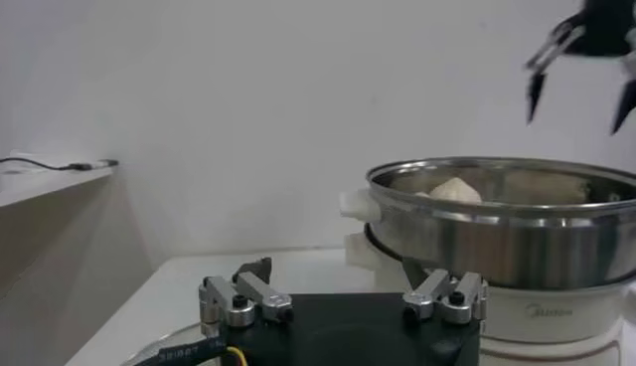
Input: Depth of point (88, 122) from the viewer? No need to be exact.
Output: approx. 26 inches
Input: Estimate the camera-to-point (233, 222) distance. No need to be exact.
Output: approx. 29 inches
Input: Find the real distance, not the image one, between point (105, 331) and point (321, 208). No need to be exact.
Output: approx. 17 inches
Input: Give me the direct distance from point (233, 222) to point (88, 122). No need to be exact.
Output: approx. 14 inches
